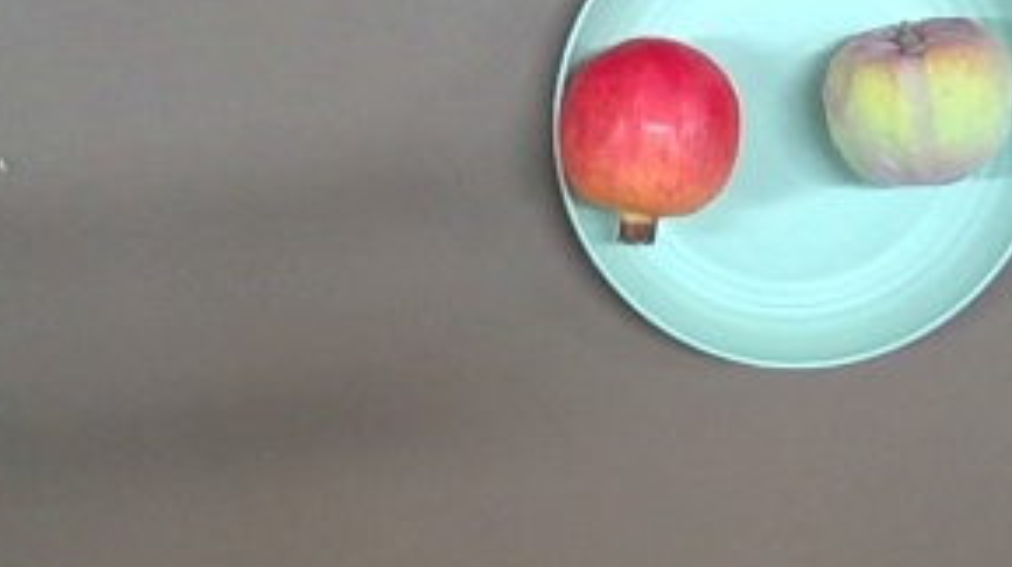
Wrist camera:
Q: Please work out how wide the pomegranate is. Measure in centimetres. Answer in JSON.
A: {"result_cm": 7.9}
Q: For this image, determine the depth of the pomegranate. Measure in centimetres. Answer in JSON.
A: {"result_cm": 55.2}
